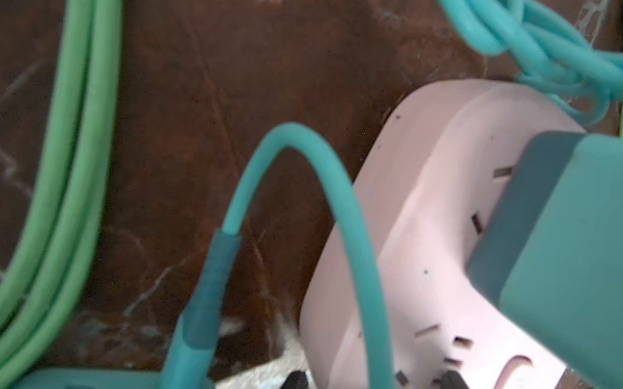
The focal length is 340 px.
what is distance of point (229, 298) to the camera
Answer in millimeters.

It's 99 millimeters away.

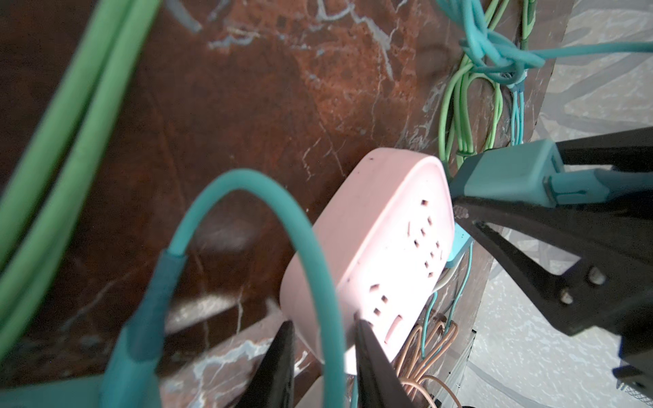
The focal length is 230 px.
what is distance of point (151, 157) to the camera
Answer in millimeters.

It's 60 millimeters away.

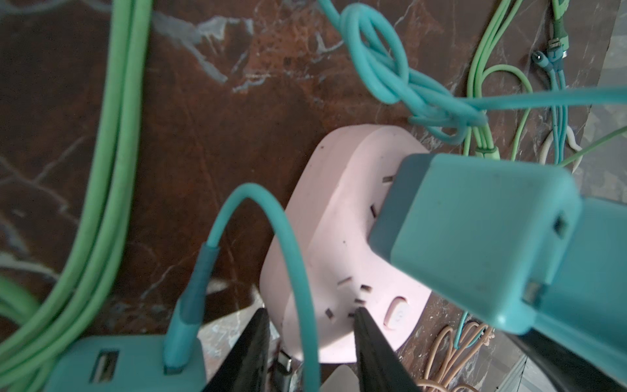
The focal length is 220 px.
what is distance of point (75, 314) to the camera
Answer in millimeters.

It's 64 millimeters away.

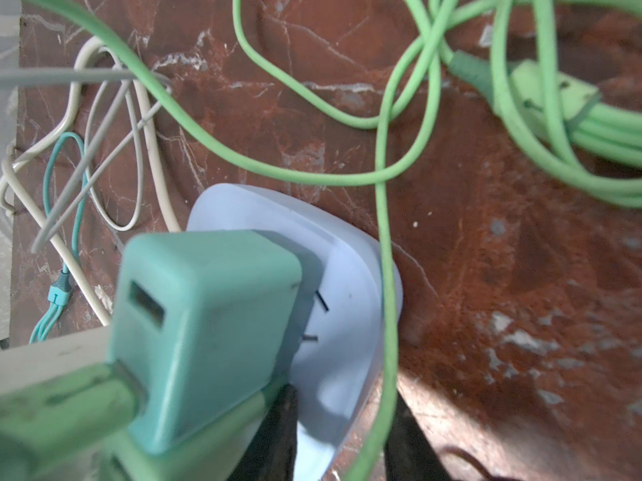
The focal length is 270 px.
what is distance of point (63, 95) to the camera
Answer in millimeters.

It's 254 millimeters away.

